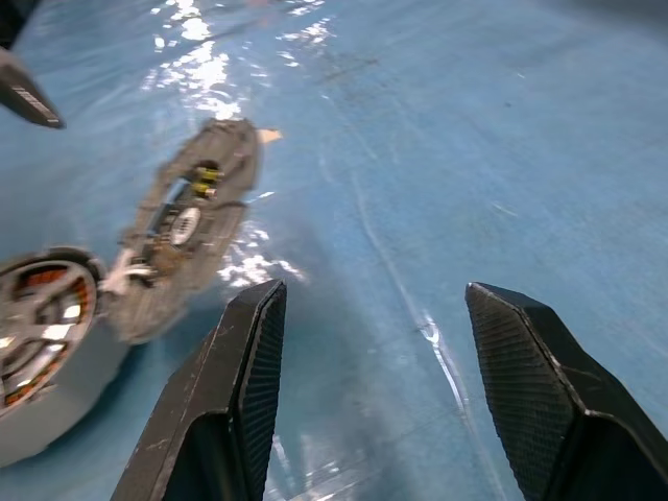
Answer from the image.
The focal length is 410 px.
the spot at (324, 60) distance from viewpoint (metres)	0.36
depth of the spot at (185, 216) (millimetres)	155
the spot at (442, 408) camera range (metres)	0.15
